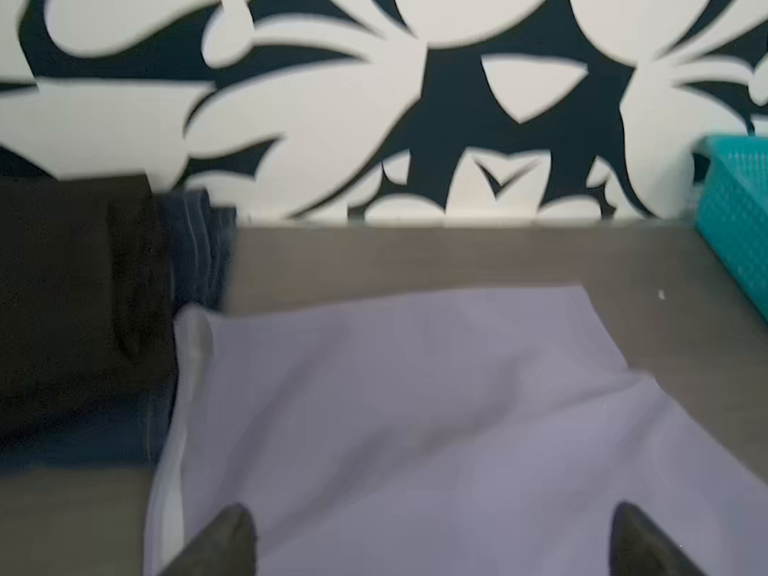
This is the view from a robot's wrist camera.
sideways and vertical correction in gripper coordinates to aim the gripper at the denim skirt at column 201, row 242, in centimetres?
Left by 19.1cm, then down by 8.0cm.
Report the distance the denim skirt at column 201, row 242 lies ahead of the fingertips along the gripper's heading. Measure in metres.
About 0.318m.
